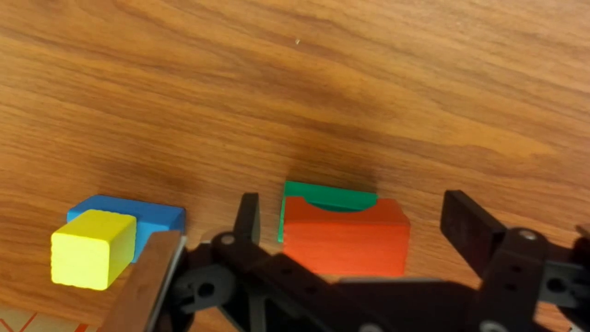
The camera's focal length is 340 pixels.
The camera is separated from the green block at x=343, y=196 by 20.7 cm.
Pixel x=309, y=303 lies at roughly 7.9 cm from the camera.
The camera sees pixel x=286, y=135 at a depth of 21.2 cm.
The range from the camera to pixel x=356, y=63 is 19.7 cm.
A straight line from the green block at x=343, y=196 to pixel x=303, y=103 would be 6.1 cm long.
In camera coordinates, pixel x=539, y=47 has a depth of 19.0 cm.
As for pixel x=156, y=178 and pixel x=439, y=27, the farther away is pixel x=156, y=178.
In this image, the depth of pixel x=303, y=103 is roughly 20.5 cm.
